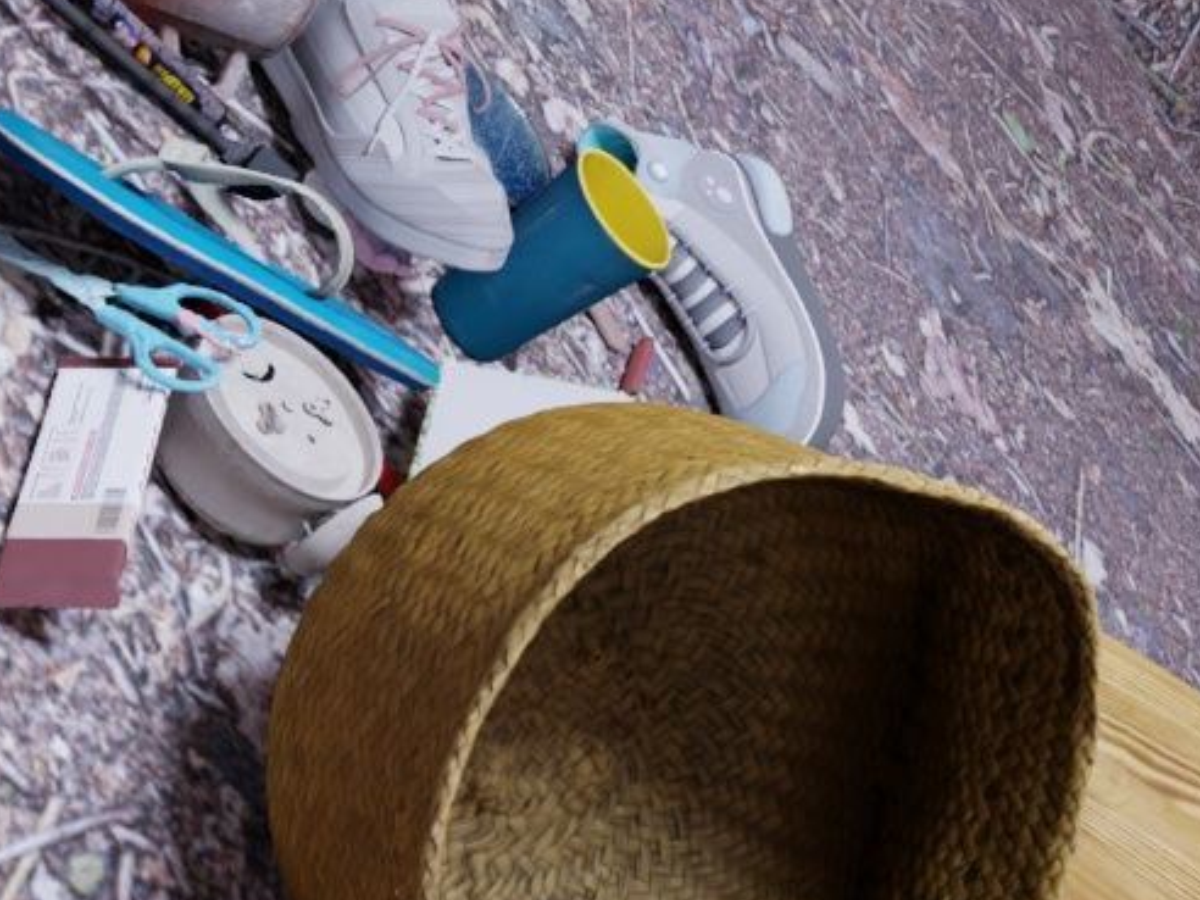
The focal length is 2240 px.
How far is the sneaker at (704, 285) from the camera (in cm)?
146.9
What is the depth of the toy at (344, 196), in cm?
123.5
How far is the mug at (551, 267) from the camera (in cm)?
125.9
